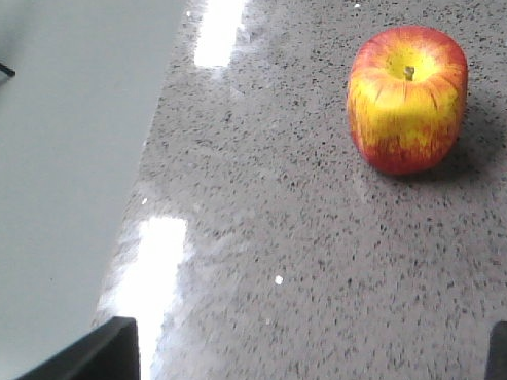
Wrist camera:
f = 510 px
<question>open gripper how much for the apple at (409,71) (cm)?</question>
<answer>Side to side, the width of the apple at (409,71) is about 6.1 centimetres.</answer>
